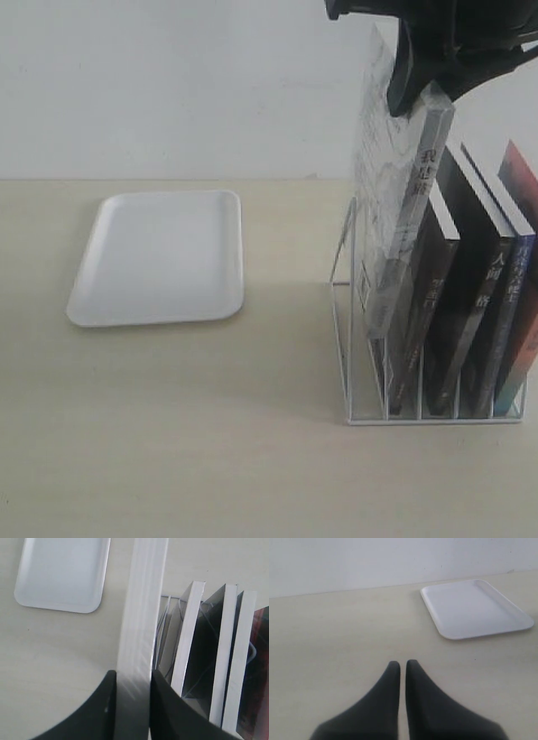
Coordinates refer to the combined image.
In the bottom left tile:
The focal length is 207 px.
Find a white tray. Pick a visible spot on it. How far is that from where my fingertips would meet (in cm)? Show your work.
Where the fingertips would meet: at (132, 685), depth ~ 12.0 cm
White tray: at (63, 572), depth ~ 45.9 cm
Forward = object depth - fingertip depth = 45.9 - 12.0 = 33.9 cm
Right of the fingertips ~ -15.4 cm
Down from the fingertips ~ -16.0 cm
Total distance = sqrt(forward**2 + right**2 + down**2) = sqrt(33.9**2 + (-15.4)**2 + (-16.0)**2) = 40.5 cm
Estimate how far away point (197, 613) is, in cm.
19.9
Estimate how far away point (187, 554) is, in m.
0.42
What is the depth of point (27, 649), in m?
0.45
